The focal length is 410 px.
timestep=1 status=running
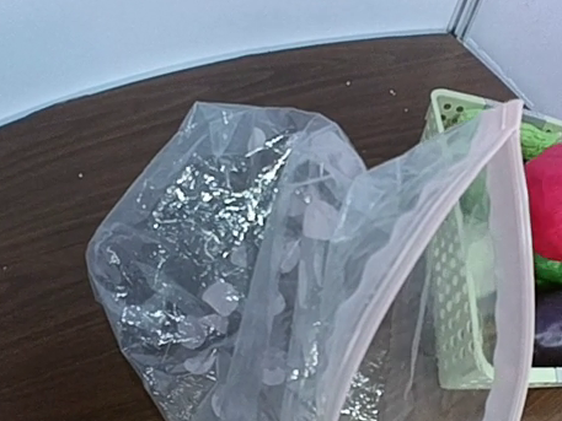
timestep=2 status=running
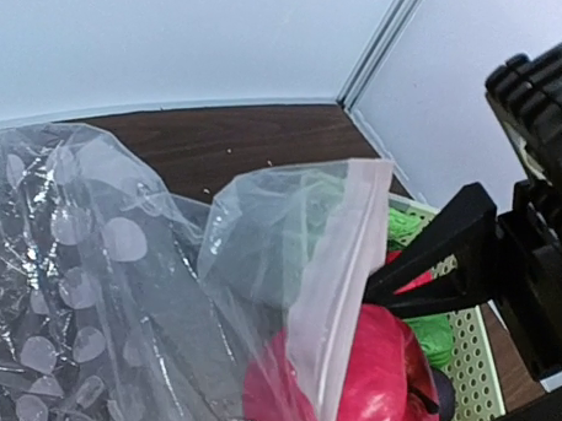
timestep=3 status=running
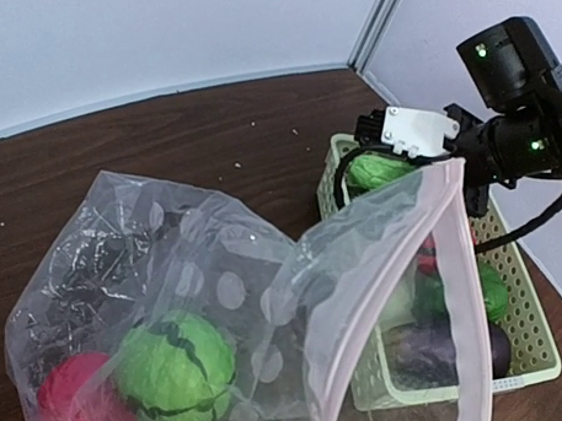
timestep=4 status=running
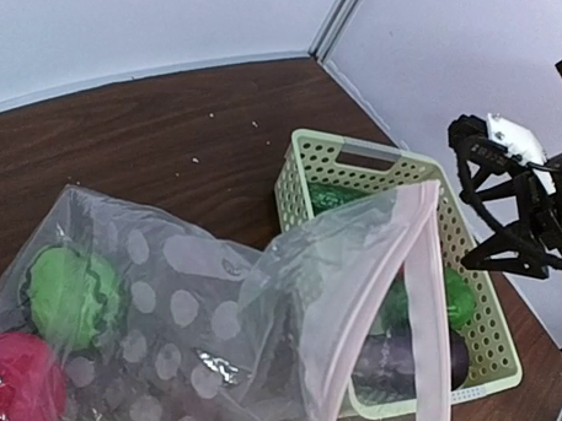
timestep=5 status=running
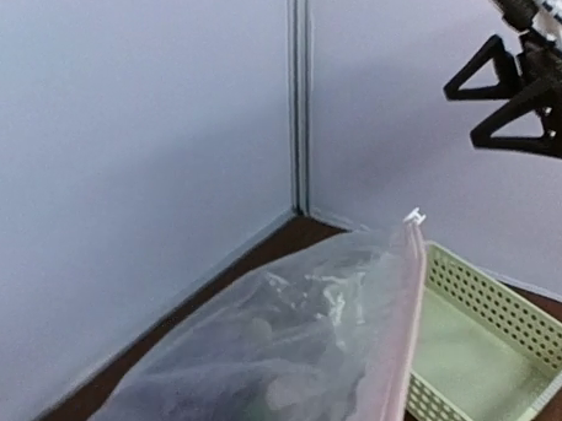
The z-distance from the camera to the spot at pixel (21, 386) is 44 centimeters.
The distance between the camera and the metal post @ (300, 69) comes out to 75 centimeters.
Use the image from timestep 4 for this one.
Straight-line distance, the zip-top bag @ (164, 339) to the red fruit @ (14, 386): 12 centimeters.
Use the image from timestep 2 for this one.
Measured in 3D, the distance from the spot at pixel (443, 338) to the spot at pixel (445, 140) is 37 centimeters.
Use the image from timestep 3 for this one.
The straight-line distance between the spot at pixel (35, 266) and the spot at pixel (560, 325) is 64 centimeters.
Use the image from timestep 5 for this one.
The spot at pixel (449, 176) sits 67 centimeters from the camera.
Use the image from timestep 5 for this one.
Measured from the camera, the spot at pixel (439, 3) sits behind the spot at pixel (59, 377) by 8 centimeters.
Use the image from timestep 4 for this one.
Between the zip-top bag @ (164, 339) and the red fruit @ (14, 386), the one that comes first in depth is the red fruit.
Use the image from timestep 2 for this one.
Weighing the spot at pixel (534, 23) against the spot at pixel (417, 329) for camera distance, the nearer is the spot at pixel (417, 329).
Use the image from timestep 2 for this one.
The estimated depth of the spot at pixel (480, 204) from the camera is 15 centimeters.
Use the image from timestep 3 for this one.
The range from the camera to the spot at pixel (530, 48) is 25 centimeters.
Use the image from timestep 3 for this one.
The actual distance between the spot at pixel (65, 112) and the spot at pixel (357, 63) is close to 53 centimeters.
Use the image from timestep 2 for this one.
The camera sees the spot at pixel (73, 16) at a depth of 42 centimeters.
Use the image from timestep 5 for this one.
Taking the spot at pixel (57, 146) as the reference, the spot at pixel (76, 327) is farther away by 7 centimeters.
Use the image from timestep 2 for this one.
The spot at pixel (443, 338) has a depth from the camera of 38 centimeters.
